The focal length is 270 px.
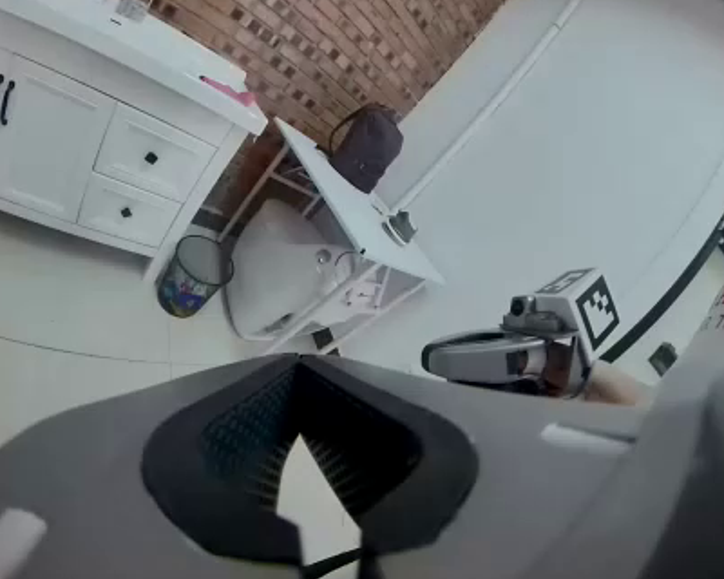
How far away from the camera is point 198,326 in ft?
3.199

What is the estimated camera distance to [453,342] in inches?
10.05

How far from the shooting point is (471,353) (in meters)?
0.230

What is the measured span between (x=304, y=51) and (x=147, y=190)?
87.1 centimetres

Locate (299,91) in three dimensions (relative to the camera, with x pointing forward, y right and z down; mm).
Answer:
(984, -243, -877)

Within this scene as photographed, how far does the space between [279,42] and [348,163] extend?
588 mm

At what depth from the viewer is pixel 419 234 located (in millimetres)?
1302

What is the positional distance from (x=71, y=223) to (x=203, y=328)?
0.633m

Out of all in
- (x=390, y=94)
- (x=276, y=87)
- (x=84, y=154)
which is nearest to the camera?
(x=84, y=154)

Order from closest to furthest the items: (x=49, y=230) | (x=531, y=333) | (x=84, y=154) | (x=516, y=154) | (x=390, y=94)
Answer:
(x=531, y=333), (x=84, y=154), (x=49, y=230), (x=516, y=154), (x=390, y=94)

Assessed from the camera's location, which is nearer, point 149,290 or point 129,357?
point 129,357

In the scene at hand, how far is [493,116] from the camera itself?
1117 millimetres

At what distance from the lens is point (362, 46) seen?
3.074 feet

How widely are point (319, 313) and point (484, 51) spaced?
1586 millimetres

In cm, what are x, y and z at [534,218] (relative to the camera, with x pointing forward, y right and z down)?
(101.9, 69.0, -24.5)

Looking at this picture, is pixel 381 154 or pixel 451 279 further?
pixel 451 279

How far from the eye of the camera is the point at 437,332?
3.943ft

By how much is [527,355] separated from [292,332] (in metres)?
0.774

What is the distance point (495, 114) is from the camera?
1.112 metres

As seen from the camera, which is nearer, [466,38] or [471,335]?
[471,335]

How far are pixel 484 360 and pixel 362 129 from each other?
982 millimetres

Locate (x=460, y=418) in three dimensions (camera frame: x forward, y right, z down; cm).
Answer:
(7.3, 2.7, 3.4)

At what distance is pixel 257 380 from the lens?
0.293 feet
